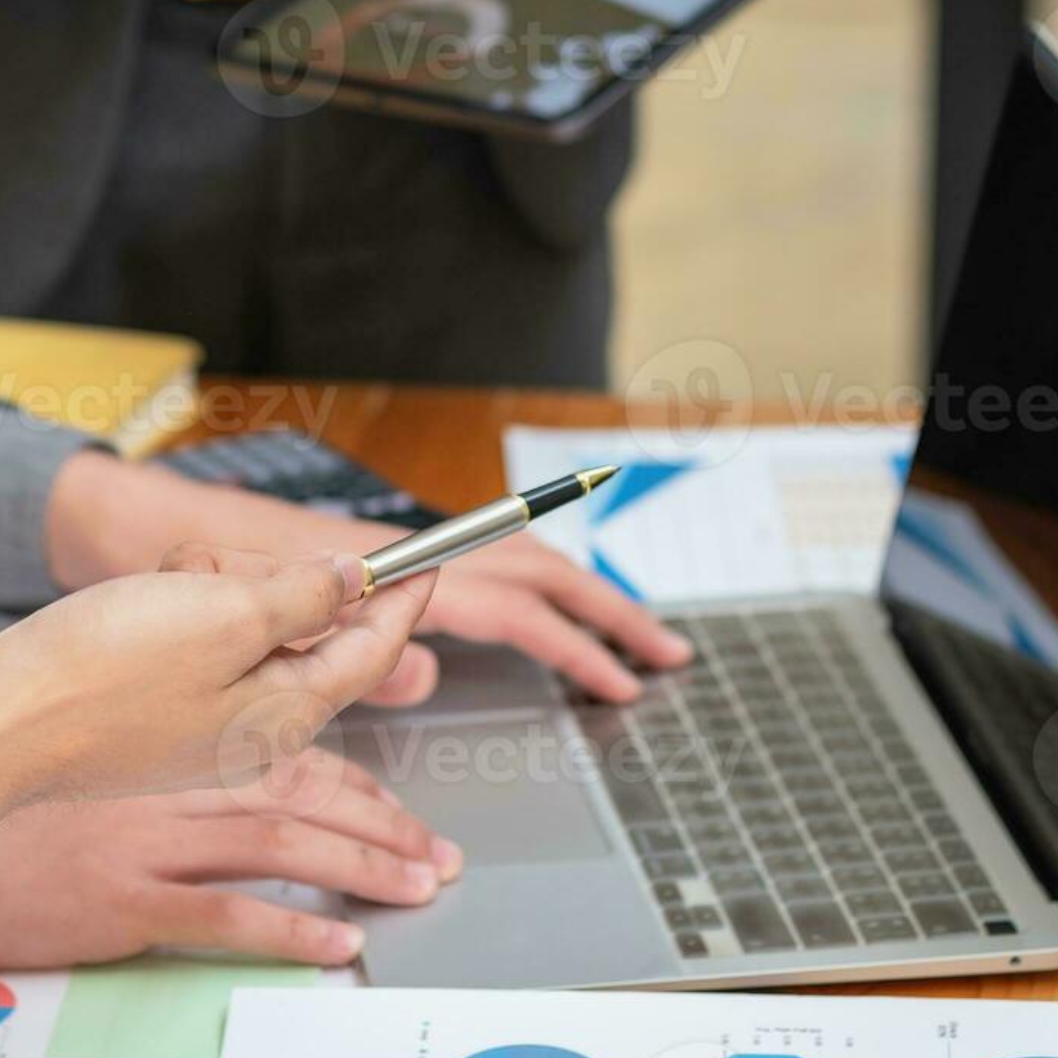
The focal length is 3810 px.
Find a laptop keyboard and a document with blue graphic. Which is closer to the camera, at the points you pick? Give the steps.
Laptop keyboard: pixel (785, 797), depth ≈ 119.6 cm
Document with blue graphic: pixel (851, 512), depth ≈ 140.8 cm
Depths: 119.6 < 140.8
Closer to the camera: laptop keyboard
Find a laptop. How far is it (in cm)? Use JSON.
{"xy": [902, 682], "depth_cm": 125.8}
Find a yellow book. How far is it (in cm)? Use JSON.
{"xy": [42, 367], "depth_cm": 146.8}
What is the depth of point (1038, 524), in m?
1.195
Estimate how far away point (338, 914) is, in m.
1.150
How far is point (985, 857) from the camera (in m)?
1.166
